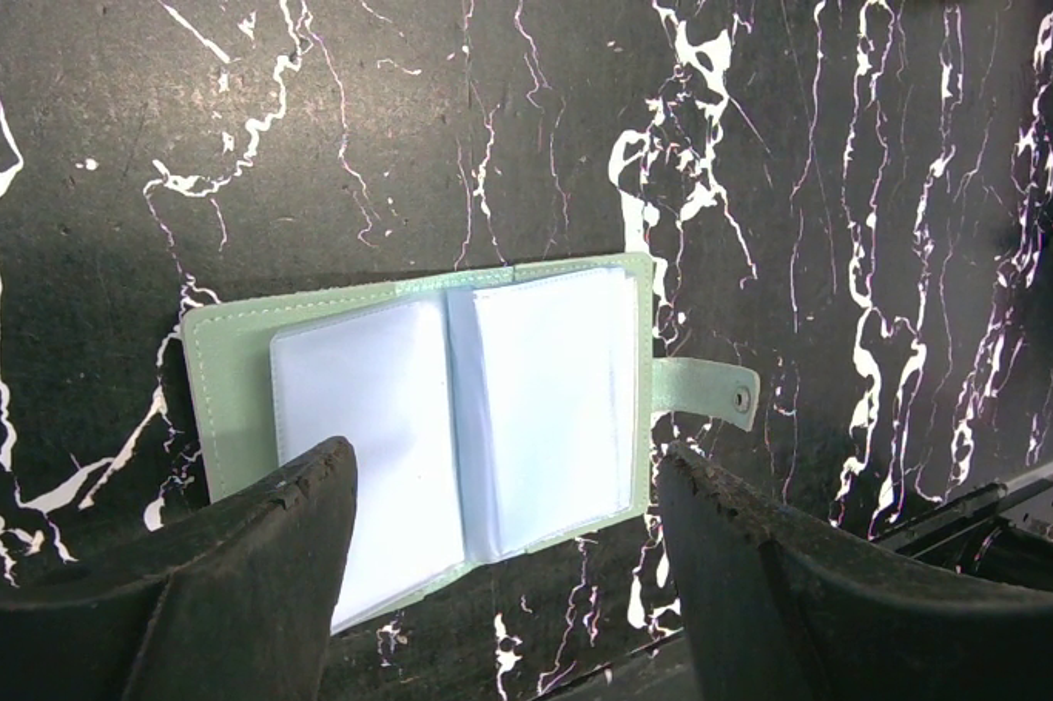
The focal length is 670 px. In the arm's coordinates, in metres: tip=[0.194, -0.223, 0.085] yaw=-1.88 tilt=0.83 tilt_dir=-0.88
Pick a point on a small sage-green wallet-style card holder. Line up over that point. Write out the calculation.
Small sage-green wallet-style card holder: at (487, 381)
Where the gripper would land: (402, 399)
Error right in the picture ~ 0.027 m
Error up in the picture ~ 0.003 m
Picture right, in the arm's axes = (cos(yaw), sin(yaw)) = (cos(-1.88), sin(-1.88)) = (-0.304, -0.953)
Picture up, in the arm's axes = (-sin(yaw), cos(yaw)) = (0.953, -0.304)
Move = error right * picture right + error up * picture up = 0.027 * (-0.304, -0.953) + 0.003 * (0.953, -0.304) = (-0.005, -0.027) m
Goal = tip + move = (0.194, -0.223) + (-0.005, -0.027) = (0.189, -0.250) m
Distance to move = sqrt((-0.005)**2 + (-0.027)**2) = 0.027 m
Lined up before the move (within 0.02 m)? 0.027 >= 0.02, so no
